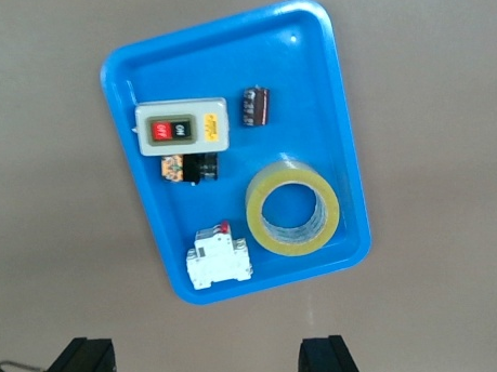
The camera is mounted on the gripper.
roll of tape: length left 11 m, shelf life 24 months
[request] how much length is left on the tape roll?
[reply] there are 11 m left on the roll.
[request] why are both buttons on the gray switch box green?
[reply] they aren't green, one is red and the other is black.
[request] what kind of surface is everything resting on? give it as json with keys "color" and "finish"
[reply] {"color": "grayish brown", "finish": "plain and smooth"}
[request] How broad is the blue tray at <306, 78>?
[reply] Approx. 26.3 centimeters
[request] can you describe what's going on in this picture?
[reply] a blue tray sits at an angle on a plain grayish-brown surface, holding a roll of clear yellowish tape and a few electrical-looking parts, including a gray switch box with a red and a black button. two dark gripper fingers poke in at the bottom edge.
